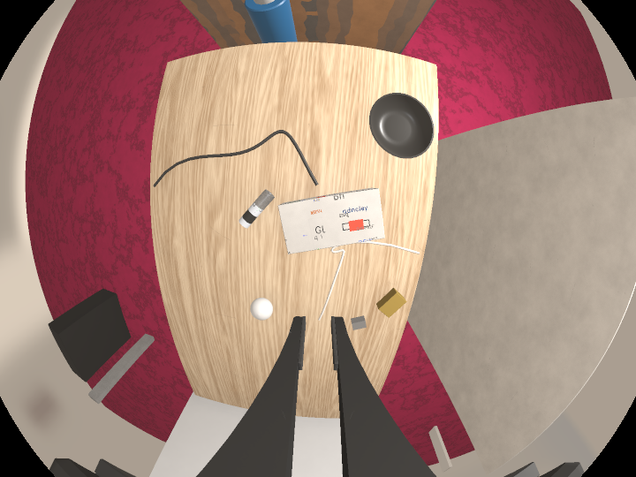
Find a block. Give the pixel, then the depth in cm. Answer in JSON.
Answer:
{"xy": [390, 302], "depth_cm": 38.0}

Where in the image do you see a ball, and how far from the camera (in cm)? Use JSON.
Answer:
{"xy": [261, 308], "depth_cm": 36.8}

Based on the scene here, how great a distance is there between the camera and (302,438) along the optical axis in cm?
43.2

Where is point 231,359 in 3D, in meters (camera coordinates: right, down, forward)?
(-0.209, 0.295, 0.452)

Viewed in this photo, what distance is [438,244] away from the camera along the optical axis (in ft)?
2.85

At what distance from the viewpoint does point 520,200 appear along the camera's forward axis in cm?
40.6

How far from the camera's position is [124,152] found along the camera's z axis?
1.02m

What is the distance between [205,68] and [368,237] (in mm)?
439

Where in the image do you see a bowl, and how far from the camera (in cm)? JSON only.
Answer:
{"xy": [401, 125], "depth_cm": 32.1}

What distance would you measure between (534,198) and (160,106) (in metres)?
0.88

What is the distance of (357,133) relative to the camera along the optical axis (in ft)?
1.09

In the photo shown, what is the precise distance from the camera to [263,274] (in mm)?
393

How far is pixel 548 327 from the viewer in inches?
10.51

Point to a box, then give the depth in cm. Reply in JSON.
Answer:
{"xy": [332, 220], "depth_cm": 31.9}

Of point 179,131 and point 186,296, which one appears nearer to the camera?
point 179,131

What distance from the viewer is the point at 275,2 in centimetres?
24.2

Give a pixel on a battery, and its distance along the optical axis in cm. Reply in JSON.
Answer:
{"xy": [256, 208], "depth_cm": 34.3}

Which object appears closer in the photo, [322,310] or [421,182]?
[421,182]

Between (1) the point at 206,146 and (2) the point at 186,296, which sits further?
(2) the point at 186,296

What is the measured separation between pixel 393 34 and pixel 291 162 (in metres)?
0.50

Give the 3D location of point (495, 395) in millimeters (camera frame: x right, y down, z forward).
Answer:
(495, 436, 358)

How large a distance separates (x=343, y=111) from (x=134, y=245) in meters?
1.61
